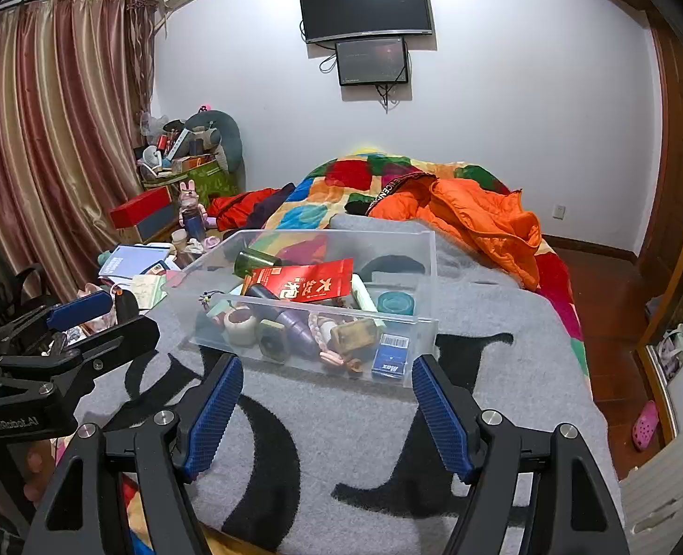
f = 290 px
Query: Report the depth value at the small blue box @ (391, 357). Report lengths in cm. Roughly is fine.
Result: about 21cm
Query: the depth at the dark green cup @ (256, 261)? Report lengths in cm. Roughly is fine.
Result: about 35cm
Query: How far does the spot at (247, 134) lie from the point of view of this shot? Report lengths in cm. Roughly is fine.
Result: about 176cm
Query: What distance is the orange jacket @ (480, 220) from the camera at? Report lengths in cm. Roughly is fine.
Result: about 48cm
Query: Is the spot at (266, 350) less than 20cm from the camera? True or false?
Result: false
